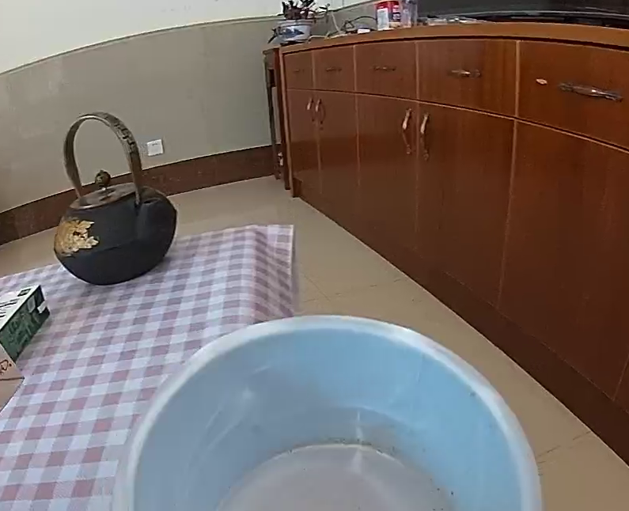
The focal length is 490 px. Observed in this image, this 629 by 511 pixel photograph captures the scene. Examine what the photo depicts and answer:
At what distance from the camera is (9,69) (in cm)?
215.6

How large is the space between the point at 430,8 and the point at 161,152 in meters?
1.678

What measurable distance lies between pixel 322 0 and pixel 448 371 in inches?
113.50

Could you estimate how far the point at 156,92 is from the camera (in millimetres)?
2497

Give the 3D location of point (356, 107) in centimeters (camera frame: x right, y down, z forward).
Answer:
(13.5, -50.4, 158.7)

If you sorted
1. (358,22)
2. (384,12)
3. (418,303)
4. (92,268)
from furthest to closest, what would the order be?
(358,22) → (384,12) → (418,303) → (92,268)

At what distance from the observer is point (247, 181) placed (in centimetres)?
281.7

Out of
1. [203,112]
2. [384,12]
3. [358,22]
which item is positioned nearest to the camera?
[384,12]

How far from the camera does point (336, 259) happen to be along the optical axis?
166.2cm

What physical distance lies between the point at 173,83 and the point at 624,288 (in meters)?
2.431

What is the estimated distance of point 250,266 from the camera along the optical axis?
1.682 ft

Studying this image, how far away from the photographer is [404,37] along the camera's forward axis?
3.992ft

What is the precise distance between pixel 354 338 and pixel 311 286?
1.378 meters

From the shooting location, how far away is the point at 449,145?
1.149 meters

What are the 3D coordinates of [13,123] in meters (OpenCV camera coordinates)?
(-1.614, -0.836, 2.256)

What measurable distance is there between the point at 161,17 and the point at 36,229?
4.448 feet

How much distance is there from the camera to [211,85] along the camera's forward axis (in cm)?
258.8

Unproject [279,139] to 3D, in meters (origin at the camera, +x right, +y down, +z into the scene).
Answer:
(-0.178, -0.609, 2.480)

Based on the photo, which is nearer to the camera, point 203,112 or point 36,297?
point 36,297

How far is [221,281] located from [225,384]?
0.379 meters

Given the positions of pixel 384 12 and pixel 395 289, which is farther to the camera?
pixel 384 12

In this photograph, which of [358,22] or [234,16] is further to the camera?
[234,16]

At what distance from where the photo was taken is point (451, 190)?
3.890 feet
